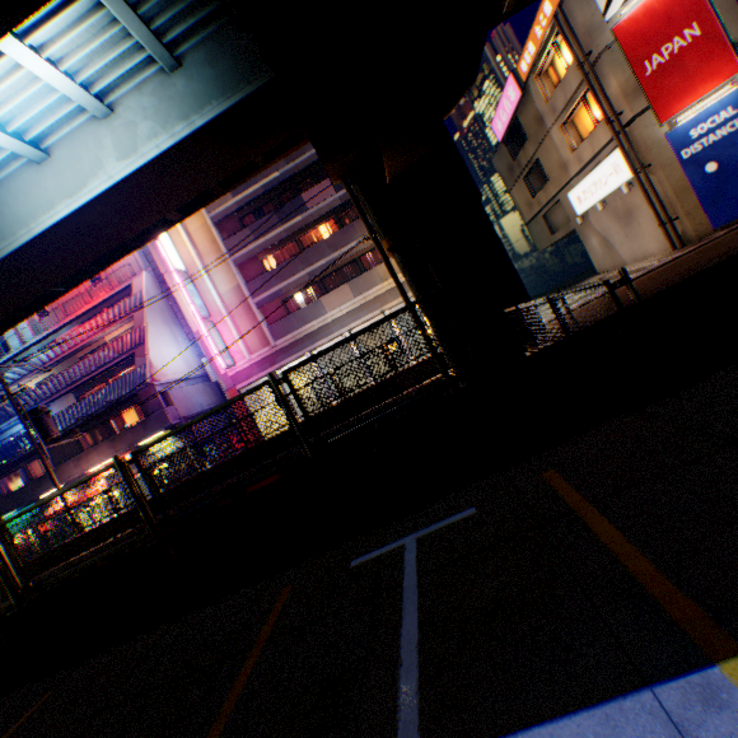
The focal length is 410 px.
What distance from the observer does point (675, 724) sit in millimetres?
1616

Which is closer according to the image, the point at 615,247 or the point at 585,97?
the point at 585,97

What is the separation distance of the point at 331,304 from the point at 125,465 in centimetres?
2120

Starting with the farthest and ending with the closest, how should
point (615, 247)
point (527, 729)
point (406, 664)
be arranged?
1. point (615, 247)
2. point (406, 664)
3. point (527, 729)

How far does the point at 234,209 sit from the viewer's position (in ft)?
85.8

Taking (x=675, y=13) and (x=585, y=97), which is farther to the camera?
(x=585, y=97)

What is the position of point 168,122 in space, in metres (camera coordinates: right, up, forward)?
(-4.19, 5.14, 8.35)

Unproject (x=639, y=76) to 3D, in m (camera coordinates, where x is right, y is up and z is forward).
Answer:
(10.74, 11.63, 16.34)

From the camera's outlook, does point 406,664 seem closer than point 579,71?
Yes

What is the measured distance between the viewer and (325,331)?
86.5 feet

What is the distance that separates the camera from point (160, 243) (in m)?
25.3

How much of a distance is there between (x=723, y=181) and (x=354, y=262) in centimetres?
1851

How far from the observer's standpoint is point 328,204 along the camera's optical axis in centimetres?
2547

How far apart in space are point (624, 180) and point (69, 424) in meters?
36.4

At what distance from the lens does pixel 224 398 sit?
34.4 meters

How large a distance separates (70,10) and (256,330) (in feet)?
68.0

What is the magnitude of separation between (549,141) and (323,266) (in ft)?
49.5

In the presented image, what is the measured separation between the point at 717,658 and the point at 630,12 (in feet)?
73.1

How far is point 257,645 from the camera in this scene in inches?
143

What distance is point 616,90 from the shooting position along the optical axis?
17.1 metres

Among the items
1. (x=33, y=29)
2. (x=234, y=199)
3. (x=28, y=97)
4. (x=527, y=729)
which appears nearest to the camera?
(x=527, y=729)

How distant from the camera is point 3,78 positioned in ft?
23.1

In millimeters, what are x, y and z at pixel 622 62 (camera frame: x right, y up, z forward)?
(10233, 12377, 16572)
